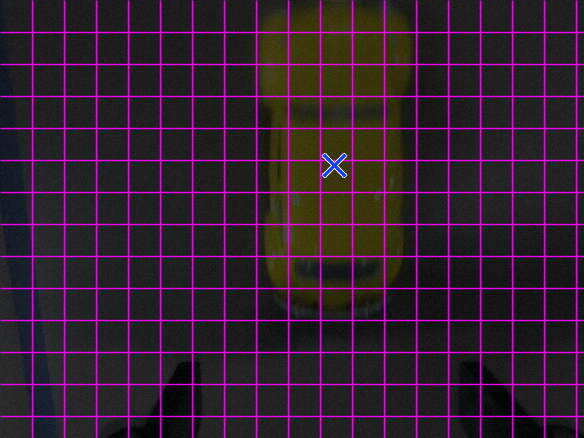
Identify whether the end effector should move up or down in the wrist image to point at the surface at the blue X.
Up.

